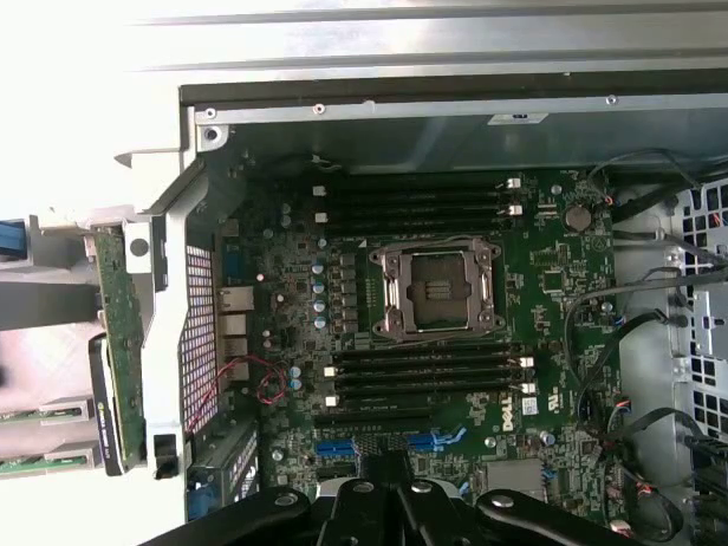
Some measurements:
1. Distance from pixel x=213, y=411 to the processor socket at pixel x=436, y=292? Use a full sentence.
The 3D distance between the processor socket at pixel x=436, y=292 and pixel x=213, y=411 comes to 18.3 centimeters.
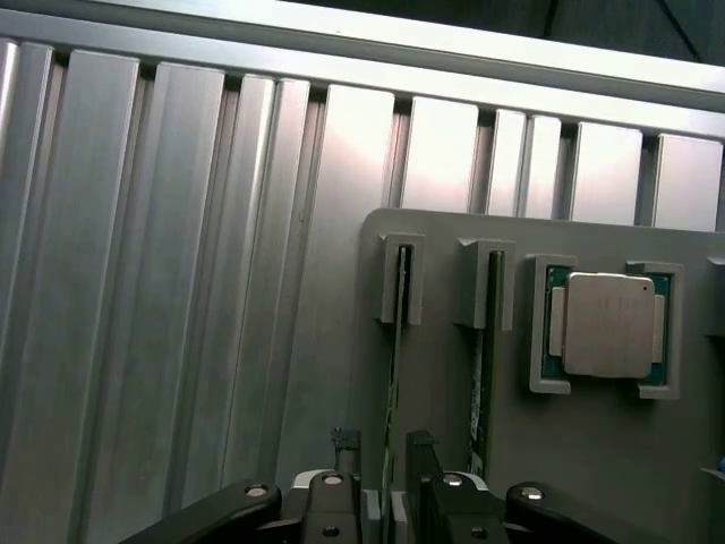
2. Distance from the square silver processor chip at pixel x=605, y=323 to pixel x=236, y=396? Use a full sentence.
The 3D distance between pixel x=236, y=396 and the square silver processor chip at pixel x=605, y=323 comes to 16.1 centimeters.
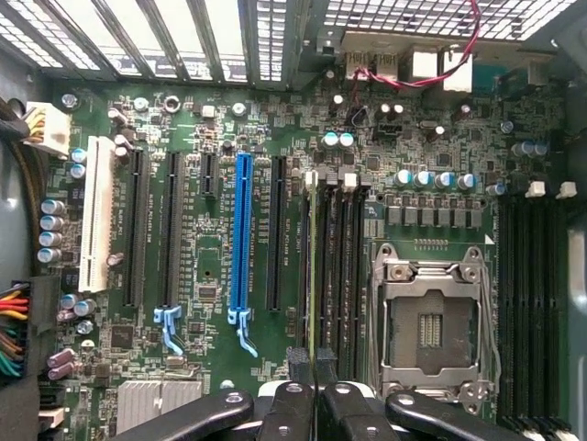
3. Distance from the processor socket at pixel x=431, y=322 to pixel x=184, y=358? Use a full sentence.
The 3D distance between pixel x=184, y=358 and the processor socket at pixel x=431, y=322 comes to 14.8 centimeters.
